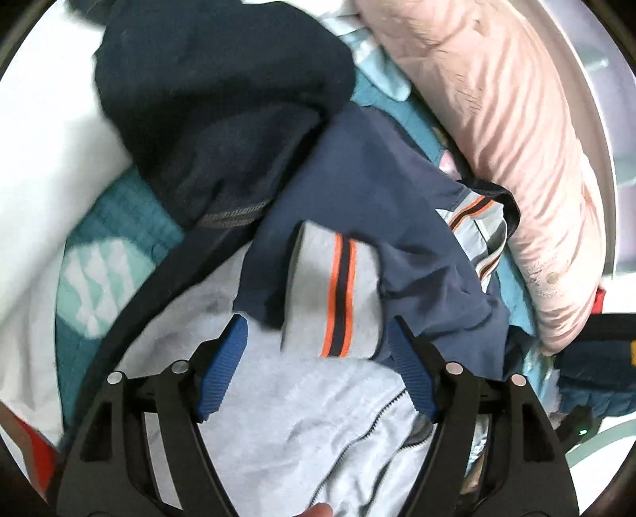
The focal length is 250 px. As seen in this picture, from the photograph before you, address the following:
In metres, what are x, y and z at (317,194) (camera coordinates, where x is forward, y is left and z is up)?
(0.169, 0.001, 0.044)

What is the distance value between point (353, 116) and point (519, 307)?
550 mm

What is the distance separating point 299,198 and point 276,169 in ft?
0.085

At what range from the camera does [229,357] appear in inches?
3.43

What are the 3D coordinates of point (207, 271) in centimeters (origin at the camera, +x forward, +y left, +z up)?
(13.4, 6.6, -0.9)

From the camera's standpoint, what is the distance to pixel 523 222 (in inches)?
10.87

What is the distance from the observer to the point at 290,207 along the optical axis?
0.516 ft

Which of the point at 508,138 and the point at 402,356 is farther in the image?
the point at 508,138

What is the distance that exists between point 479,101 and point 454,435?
12.13 inches

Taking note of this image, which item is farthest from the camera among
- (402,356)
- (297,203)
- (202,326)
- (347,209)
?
(347,209)

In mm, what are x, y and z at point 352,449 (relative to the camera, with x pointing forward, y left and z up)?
(180, -33, -188)

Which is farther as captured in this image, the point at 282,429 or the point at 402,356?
the point at 282,429

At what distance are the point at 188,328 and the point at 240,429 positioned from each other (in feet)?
0.271

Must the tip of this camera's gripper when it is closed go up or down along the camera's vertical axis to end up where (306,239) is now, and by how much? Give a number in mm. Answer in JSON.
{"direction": "up", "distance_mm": 45}

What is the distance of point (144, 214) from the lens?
131 millimetres

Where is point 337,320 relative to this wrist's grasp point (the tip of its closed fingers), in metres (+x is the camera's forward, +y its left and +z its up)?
(0.012, -0.012, -0.004)

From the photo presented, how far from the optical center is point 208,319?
5.15 inches

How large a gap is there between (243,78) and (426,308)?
187mm

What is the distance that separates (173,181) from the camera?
5.14 inches

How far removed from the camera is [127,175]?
0.124 metres

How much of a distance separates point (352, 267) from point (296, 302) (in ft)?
0.146

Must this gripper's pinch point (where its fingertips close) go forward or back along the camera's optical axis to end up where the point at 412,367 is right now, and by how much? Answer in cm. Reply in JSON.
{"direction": "back", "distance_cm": 5.1}

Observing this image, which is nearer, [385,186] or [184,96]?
[184,96]

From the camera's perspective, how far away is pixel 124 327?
10.9 centimetres

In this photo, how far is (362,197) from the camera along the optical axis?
0.627 feet

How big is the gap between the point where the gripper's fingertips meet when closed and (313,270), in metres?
0.031

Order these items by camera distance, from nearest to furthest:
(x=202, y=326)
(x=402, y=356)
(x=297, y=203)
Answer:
(x=402, y=356) < (x=202, y=326) < (x=297, y=203)
